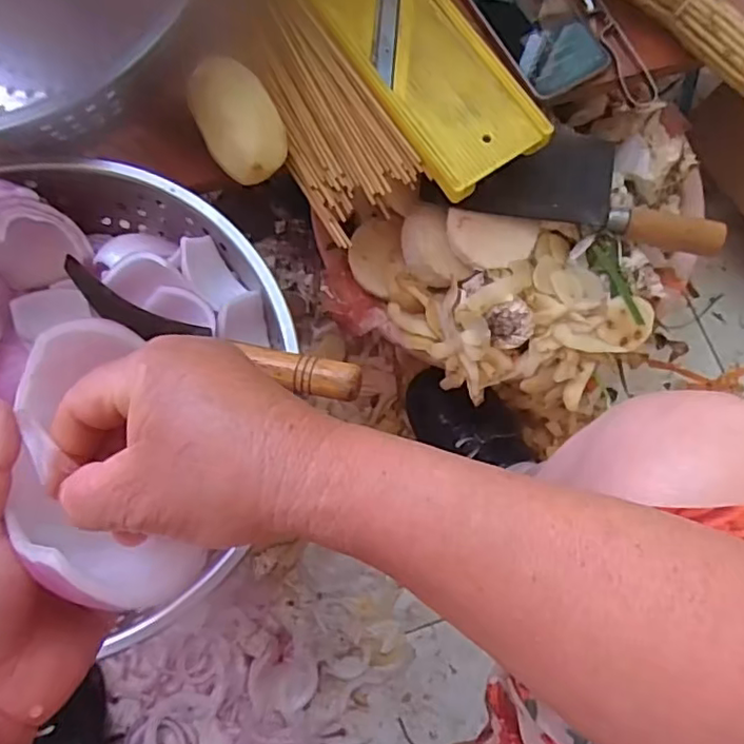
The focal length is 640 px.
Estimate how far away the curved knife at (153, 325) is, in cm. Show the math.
Edges: (69, 276), (361, 388)
True size across the line of sight ≈ 20.9 cm
Size in the image = √((361 − 69)² + (388 − 276)²) = 313 px
Depth = focal length × true size / size in the image = 640 × 20.9 / 313 = 42.7 cm
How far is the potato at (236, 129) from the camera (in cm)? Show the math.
Edges: (206, 57), (267, 179)
True size across the line of sight ≈ 10.8 cm
Size in the image = √((267 − 206)² + (179 − 57)²) = 136 px
Depth = focal length × true size / size in the image = 640 × 10.8 / 136 = 50.8 cm
